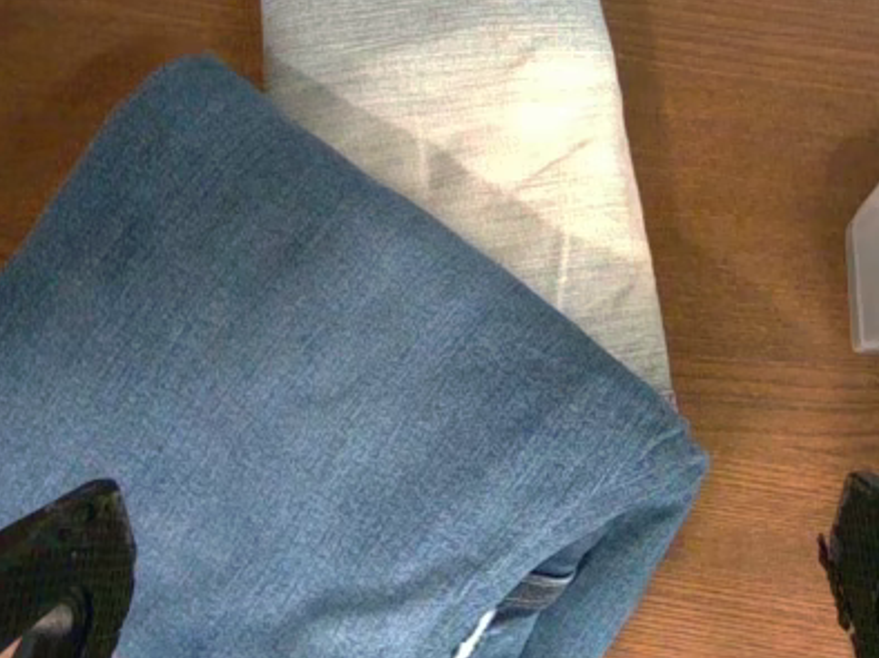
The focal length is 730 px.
How close are the fingertips to the dark garment located at (250, 346), distance-wise?
It's 156 mm.
